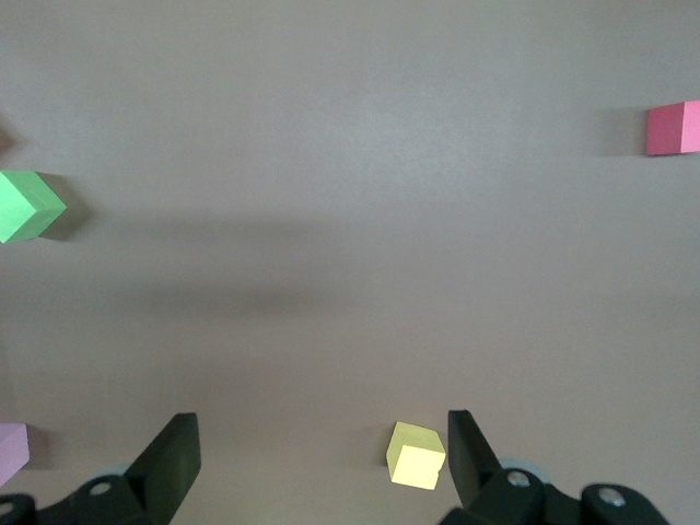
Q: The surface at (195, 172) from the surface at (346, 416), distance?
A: Estimated: 40.0 centimeters.
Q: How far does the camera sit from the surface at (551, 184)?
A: About 56.5 centimeters from the camera.
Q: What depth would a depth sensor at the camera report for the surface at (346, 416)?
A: Roughly 62.0 centimeters from the viewpoint.
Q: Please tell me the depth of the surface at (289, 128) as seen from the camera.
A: Approximately 53.9 centimeters.
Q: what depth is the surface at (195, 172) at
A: I'd say 54.4 centimeters.
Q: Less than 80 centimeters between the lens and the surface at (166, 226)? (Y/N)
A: Y.
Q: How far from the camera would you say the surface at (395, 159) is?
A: The depth is 55.1 centimeters.
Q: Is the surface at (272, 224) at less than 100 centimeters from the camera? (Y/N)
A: Y.
